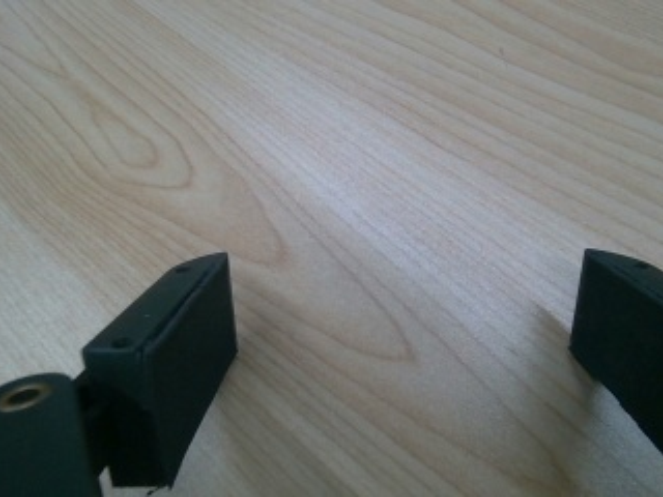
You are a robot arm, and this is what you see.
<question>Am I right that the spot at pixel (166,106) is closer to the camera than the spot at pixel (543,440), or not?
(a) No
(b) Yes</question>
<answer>(a) No</answer>
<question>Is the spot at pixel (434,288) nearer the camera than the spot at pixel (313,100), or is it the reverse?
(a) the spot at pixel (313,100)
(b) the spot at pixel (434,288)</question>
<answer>(b) the spot at pixel (434,288)</answer>
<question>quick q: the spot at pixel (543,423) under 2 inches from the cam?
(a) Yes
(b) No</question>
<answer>(b) No</answer>
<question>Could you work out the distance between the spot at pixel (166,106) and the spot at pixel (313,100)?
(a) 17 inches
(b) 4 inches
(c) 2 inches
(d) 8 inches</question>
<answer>(c) 2 inches</answer>
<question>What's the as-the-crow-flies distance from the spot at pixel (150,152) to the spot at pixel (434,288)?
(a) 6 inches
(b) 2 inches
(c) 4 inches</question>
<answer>(c) 4 inches</answer>
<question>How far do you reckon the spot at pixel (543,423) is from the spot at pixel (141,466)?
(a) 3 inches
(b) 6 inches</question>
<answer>(a) 3 inches</answer>
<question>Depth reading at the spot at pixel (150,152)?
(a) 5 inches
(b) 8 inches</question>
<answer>(a) 5 inches</answer>
